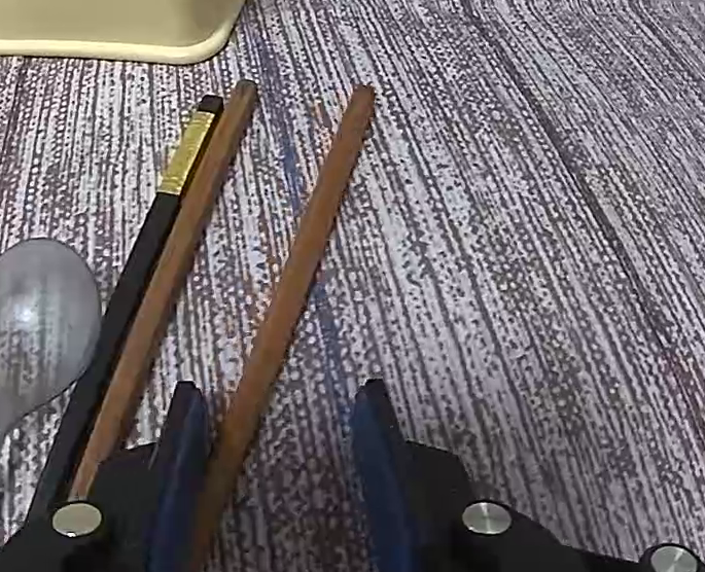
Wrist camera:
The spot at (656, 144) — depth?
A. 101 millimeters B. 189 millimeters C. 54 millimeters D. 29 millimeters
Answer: B. 189 millimeters
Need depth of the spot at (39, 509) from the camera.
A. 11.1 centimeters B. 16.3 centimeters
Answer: A. 11.1 centimeters
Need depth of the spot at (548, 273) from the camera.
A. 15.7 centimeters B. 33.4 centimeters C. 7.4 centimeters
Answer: A. 15.7 centimeters
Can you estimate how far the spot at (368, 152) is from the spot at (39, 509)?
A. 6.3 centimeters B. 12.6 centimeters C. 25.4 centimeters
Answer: B. 12.6 centimeters
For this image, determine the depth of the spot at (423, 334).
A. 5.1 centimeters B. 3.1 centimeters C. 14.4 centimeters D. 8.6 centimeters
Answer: C. 14.4 centimeters
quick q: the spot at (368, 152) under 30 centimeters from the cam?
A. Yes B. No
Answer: A. Yes
